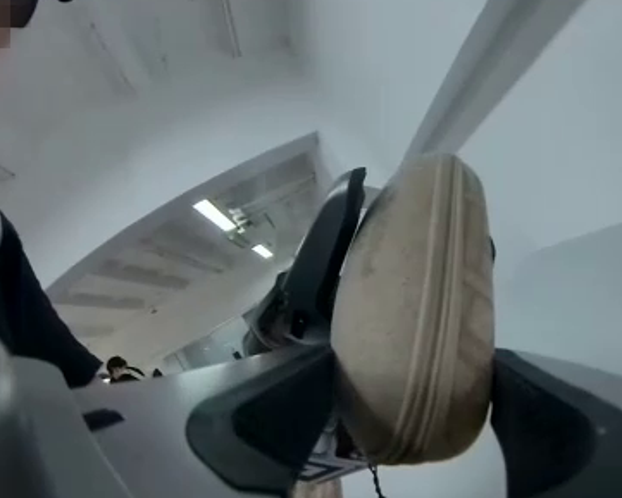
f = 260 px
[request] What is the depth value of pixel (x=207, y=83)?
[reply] ~206.7 centimetres
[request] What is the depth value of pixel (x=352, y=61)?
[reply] ~126.9 centimetres
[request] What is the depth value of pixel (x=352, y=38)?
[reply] ~114.5 centimetres
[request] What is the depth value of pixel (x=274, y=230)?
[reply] ~567.5 centimetres
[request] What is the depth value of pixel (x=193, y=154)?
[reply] ~194.9 centimetres
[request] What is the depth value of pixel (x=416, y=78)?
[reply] ~87.4 centimetres
